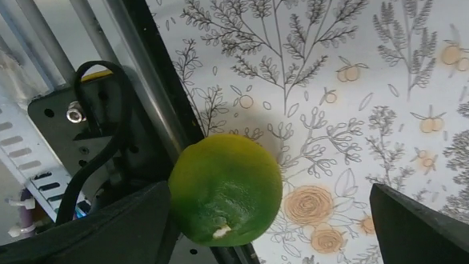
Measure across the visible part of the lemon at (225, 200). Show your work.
Real size: about 6.2 cm
Opposite edges: (225, 134), (225, 246)
Apparent size = 246 - 134 = 112 px
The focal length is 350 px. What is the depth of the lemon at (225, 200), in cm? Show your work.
Depth = focal length * real size / apparent size = 350 * 6.2 / 112 = 19.4 cm
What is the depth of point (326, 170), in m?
0.251
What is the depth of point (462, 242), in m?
0.082
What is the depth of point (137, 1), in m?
0.197
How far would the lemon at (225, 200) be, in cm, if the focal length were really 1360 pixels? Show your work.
Depth = focal length * real size / apparent size = 1360 * 6.2 / 112 = 75.3 cm
